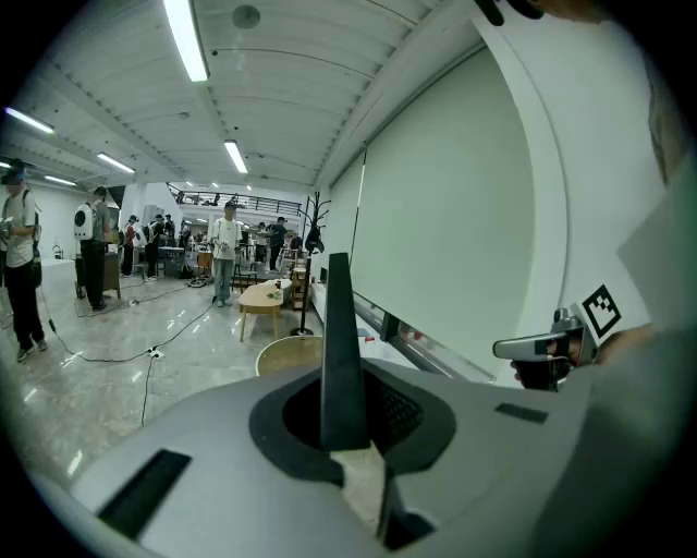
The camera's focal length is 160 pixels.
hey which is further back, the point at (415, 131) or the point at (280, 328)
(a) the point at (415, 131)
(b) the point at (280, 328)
b
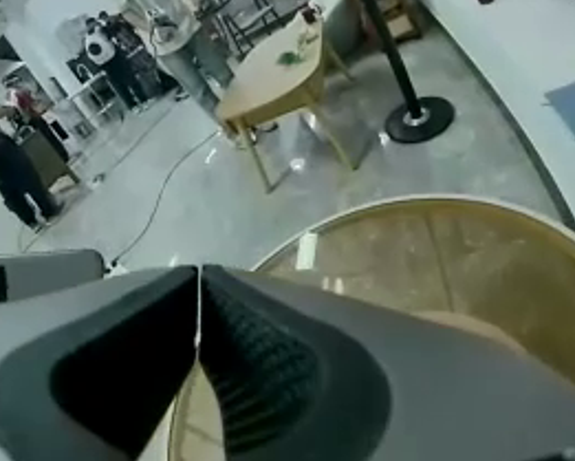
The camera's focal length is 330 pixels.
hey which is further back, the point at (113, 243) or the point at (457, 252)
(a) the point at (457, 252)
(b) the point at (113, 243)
b
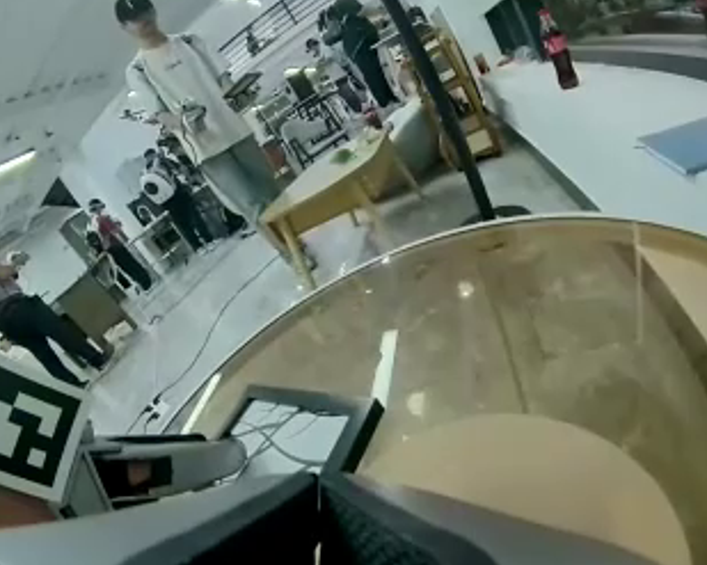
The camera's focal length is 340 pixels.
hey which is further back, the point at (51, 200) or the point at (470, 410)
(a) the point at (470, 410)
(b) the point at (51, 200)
b
